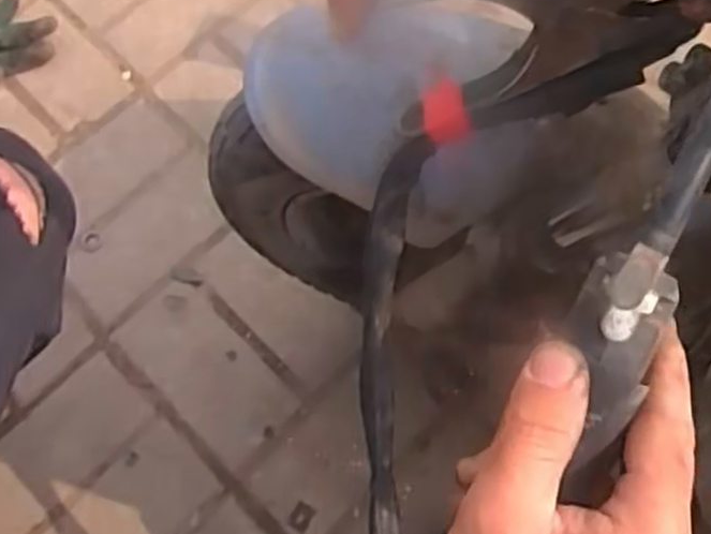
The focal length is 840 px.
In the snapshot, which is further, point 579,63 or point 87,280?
point 87,280

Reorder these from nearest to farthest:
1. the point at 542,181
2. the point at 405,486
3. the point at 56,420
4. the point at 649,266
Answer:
the point at 649,266 → the point at 542,181 → the point at 405,486 → the point at 56,420

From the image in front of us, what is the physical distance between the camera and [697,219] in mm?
492

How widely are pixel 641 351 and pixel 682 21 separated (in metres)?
0.144

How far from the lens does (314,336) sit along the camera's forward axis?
83.3cm

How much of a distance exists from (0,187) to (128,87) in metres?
0.488

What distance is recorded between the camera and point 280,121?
475 millimetres

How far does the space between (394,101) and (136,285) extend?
1.657ft

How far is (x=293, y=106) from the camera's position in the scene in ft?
1.539

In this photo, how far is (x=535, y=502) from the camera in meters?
0.247

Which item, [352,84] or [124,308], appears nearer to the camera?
[352,84]

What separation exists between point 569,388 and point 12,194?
365 millimetres

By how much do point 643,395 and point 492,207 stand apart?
210 millimetres

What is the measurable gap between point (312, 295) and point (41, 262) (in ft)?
1.186

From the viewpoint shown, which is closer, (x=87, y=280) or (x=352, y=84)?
(x=352, y=84)

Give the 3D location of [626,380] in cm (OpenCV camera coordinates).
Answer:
(8.6, 3.6, 26.4)

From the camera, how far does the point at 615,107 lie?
17.80 inches

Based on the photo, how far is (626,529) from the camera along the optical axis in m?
0.244

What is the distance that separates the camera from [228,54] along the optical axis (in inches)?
37.97

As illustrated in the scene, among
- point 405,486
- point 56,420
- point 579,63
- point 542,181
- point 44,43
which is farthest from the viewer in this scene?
point 44,43

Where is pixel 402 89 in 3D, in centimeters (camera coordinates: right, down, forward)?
(2.5, -9.4, 44.0)

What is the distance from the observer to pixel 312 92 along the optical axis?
46.3 cm

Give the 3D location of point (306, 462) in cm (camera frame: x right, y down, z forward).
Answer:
(-4.3, 17.7, 79.6)
